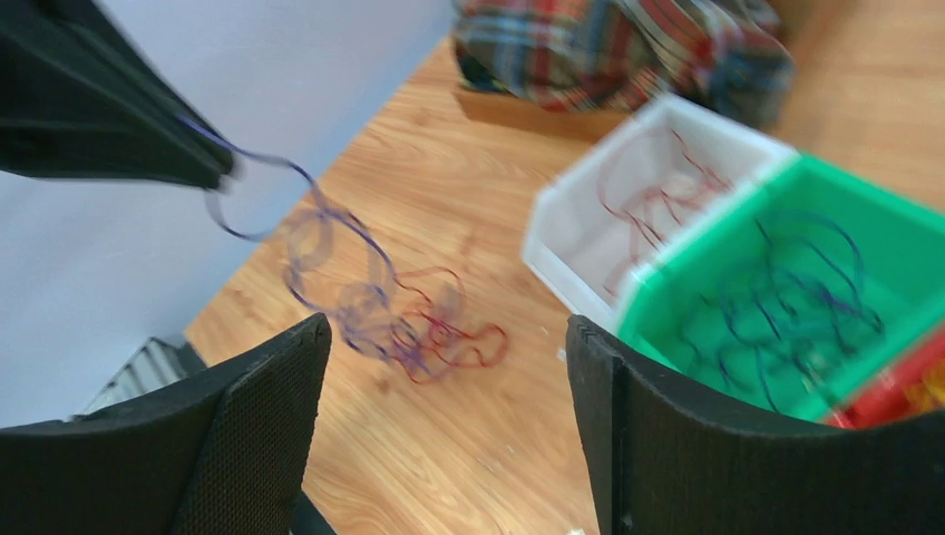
**Question:** How much lateral travel brings the tool tip in line with the white bin located at (575, 251)?
A. left by 4.1 inches B. right by 4.1 inches
**Answer:** B

**Question:** How far is the green plastic bin located at (894, 229) from where the fingertips are?
A. 24.8 inches B. 16.9 inches C. 11.5 inches
**Answer:** C

